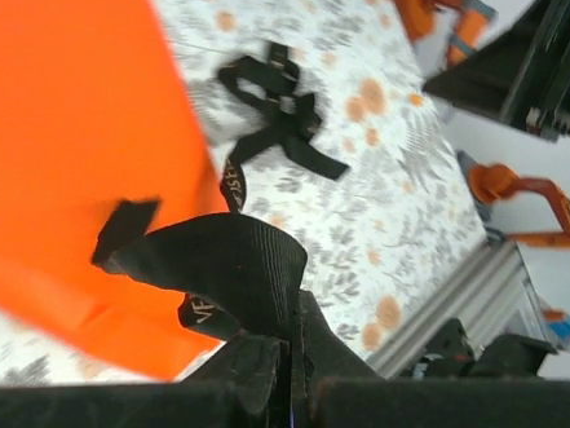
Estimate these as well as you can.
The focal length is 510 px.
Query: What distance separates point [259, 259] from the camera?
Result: It's roughly 14.8 cm from the lens.
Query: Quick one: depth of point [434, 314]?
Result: Depth: 63.6 cm.
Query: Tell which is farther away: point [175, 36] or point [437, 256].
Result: The more distant is point [437, 256].
